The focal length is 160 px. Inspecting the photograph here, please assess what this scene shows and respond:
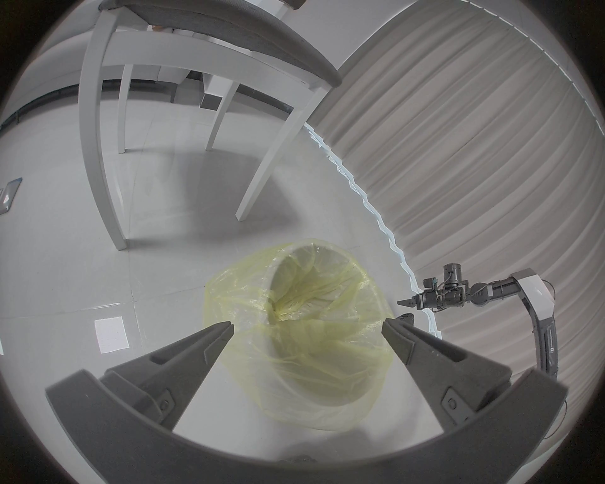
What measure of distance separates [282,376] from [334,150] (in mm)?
1778

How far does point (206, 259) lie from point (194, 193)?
22.7 centimetres

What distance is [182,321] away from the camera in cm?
27.0

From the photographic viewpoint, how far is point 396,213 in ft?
4.008

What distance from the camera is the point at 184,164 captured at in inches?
17.99

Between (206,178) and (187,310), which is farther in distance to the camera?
(206,178)

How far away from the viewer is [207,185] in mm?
479

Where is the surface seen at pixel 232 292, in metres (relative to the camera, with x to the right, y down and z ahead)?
(-0.072, 0.050, 0.155)

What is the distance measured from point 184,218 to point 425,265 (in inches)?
59.39

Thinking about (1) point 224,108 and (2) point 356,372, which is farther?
(1) point 224,108

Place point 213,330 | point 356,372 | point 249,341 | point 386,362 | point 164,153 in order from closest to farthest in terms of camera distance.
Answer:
point 213,330
point 249,341
point 356,372
point 386,362
point 164,153

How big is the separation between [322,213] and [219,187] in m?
0.488

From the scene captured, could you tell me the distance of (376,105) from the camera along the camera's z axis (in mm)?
1140

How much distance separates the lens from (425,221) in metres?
1.064

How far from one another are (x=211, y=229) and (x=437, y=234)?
1410 mm

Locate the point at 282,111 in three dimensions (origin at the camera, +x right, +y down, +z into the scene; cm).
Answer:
(-24.2, -150.1, 155.5)

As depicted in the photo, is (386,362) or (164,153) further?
(164,153)

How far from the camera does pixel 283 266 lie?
0.202m

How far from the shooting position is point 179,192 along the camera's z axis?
0.404 meters

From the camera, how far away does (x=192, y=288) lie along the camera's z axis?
0.316 meters

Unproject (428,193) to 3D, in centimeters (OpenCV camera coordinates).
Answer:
(92.9, -37.2, 101.5)

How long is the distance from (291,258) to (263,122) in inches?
51.52

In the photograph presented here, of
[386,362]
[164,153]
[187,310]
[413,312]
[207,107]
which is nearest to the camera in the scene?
[386,362]
